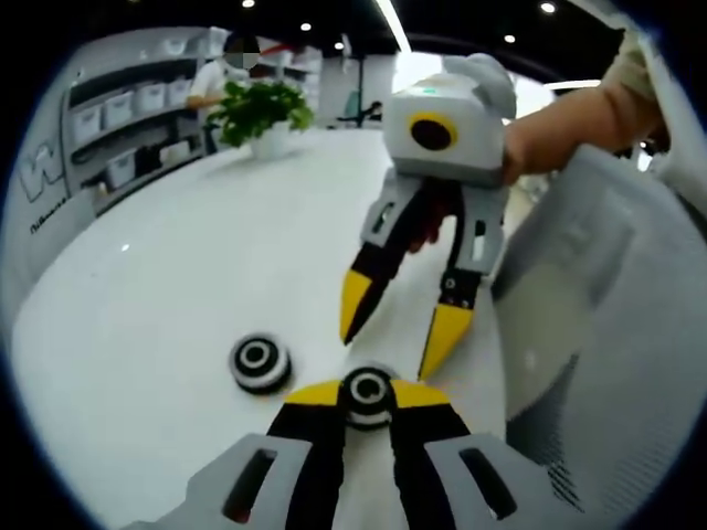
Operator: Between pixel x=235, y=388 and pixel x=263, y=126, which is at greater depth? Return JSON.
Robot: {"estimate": "pixel x=263, y=126"}
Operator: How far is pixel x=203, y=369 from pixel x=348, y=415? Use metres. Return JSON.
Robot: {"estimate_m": 0.115}
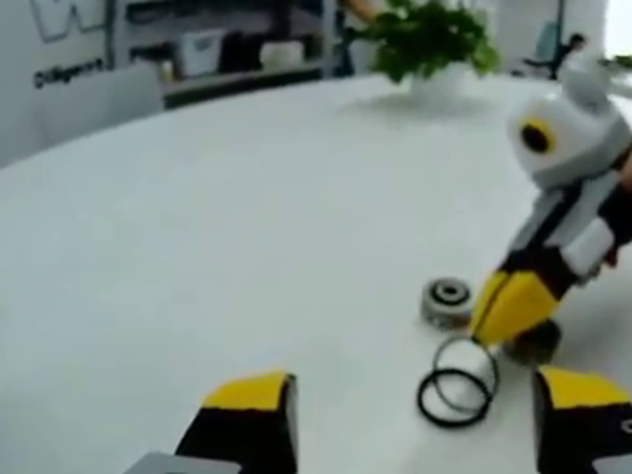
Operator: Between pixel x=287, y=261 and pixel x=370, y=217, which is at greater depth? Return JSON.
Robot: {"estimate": "pixel x=370, y=217"}
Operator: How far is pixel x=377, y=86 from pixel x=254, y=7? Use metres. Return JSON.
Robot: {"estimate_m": 1.817}
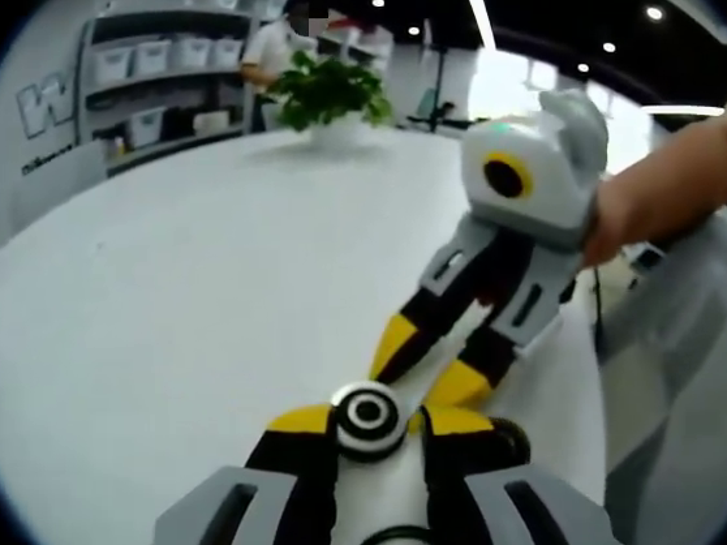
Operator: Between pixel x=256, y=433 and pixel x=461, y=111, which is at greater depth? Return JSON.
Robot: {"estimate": "pixel x=461, y=111"}
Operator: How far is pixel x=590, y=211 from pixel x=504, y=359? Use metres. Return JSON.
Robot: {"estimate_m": 0.096}
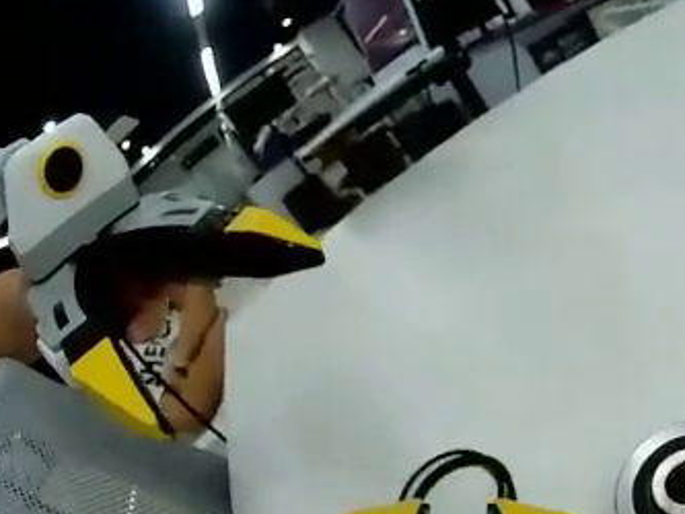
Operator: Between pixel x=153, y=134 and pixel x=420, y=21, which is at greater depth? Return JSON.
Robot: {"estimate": "pixel x=153, y=134"}
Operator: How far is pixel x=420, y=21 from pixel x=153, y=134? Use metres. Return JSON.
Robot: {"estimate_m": 4.542}
